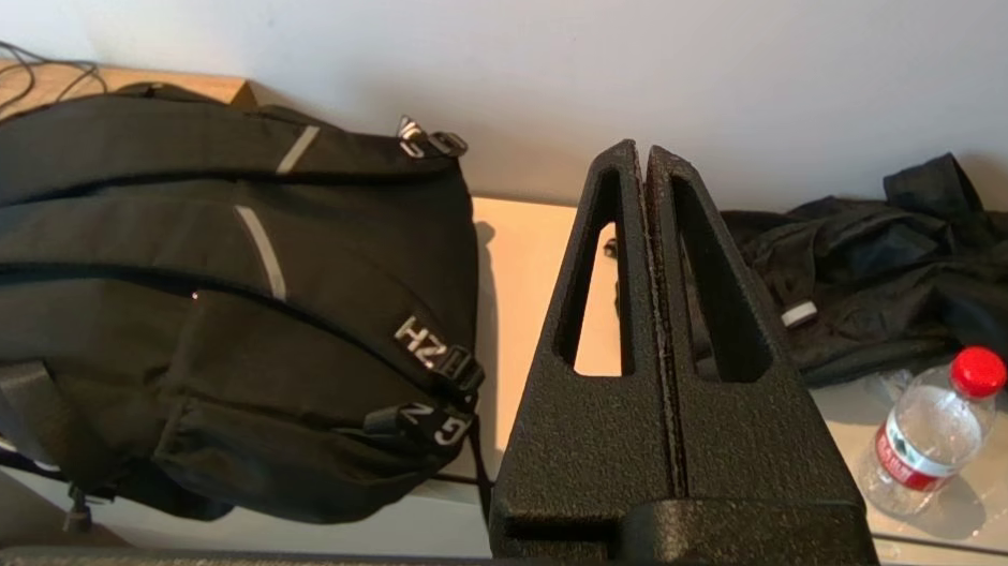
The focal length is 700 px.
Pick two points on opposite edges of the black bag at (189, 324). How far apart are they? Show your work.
Real size ≈ 31.9 cm
Opposite edges: (170, 511), (212, 100)
Size in the image = √((212 − 170)² + (511 − 100)²) = 413 px
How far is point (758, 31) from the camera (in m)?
0.63
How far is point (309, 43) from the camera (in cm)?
71.7
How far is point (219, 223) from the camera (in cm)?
48.8
